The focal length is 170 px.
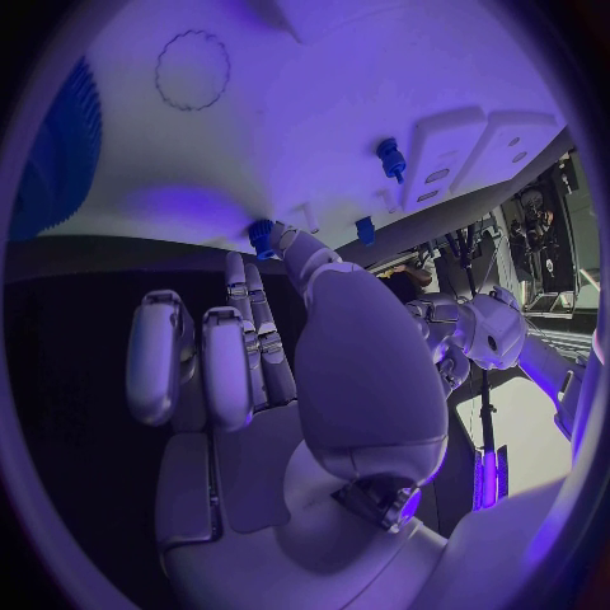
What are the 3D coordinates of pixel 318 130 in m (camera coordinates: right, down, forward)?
(0.008, -0.065, 0.064)

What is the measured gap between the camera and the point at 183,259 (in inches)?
5.64

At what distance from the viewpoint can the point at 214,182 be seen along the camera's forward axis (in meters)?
0.072

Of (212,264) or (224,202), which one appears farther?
(212,264)

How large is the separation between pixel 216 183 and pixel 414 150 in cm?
12.2

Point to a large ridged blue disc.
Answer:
(57, 153)

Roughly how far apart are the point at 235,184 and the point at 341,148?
0.195ft

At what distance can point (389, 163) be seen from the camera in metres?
0.080

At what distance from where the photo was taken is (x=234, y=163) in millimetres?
67

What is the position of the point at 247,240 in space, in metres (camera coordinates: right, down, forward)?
(-0.046, -0.044, 0.141)

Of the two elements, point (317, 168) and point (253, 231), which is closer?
point (317, 168)

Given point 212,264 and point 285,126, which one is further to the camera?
point 212,264

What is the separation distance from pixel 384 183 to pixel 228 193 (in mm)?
121

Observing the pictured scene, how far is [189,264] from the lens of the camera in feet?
0.512

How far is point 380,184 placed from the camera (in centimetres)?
12.1

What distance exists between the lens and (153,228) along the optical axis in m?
0.075

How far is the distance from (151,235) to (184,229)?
22 millimetres

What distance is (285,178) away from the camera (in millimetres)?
89
